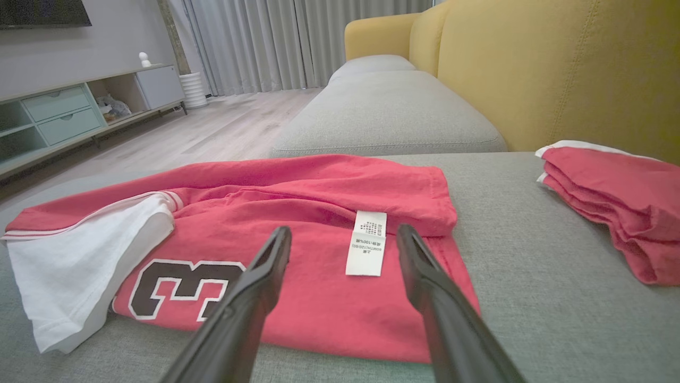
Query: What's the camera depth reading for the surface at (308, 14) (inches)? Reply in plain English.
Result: The surface at (308, 14) sits about 119.0 in away.
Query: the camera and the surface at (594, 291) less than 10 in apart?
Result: yes
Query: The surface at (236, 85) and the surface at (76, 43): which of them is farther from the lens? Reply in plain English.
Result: the surface at (236, 85)
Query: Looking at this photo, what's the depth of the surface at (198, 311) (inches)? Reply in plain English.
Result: Looks like 6.6 in.
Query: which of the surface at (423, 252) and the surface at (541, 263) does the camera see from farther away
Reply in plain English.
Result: That would be the surface at (541, 263).
